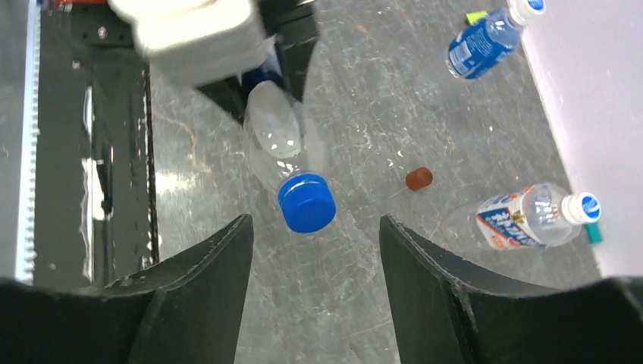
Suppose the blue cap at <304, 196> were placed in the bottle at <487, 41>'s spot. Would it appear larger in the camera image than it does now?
no
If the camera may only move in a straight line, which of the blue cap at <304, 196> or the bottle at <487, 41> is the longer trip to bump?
the bottle
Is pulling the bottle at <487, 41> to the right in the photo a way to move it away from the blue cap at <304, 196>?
yes
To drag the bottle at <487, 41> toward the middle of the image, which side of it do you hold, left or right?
left
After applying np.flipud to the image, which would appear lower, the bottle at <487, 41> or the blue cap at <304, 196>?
the bottle
